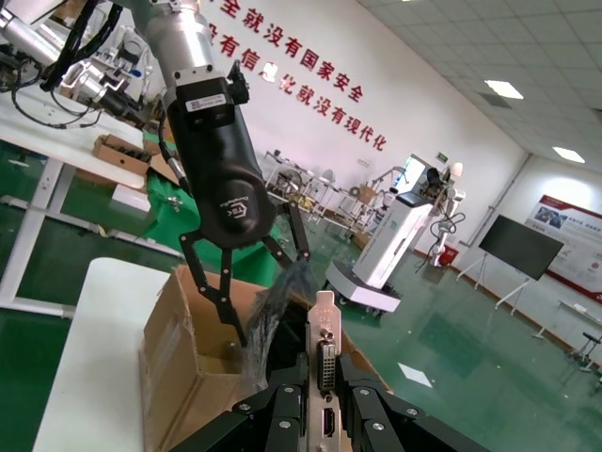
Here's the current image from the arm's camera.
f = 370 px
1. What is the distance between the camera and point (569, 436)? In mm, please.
Looks like 3042 millimetres.
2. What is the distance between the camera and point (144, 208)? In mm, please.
Looks like 3118 millimetres.
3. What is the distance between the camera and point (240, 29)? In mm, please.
Looks like 5630 millimetres.
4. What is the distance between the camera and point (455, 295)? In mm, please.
Looks like 6005 millimetres.
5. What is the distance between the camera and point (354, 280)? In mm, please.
Looks like 3356 millimetres.
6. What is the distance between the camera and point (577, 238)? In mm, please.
Looks like 6255 millimetres.
